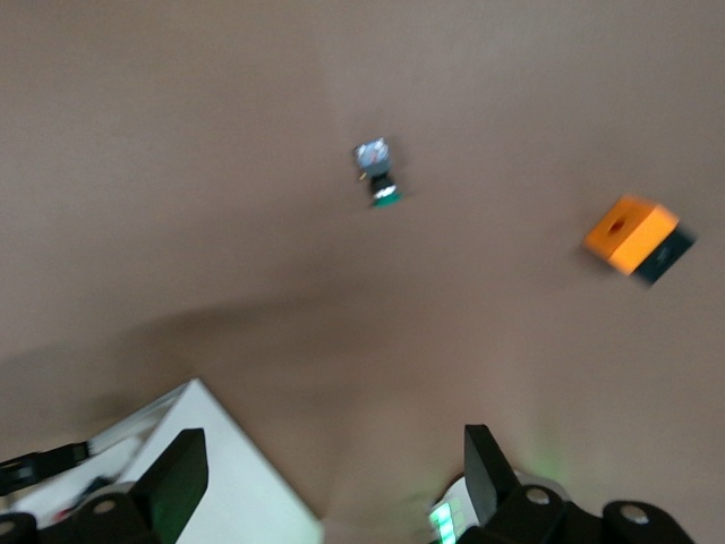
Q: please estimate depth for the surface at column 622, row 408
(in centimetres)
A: 65.9cm
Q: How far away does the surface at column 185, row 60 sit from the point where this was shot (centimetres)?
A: 52.7cm
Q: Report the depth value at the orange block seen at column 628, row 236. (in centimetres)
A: 49.7cm
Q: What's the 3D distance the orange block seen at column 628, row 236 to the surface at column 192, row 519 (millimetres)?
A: 622mm
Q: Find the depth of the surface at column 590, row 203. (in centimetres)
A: 55.6cm
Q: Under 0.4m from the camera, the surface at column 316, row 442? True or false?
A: false
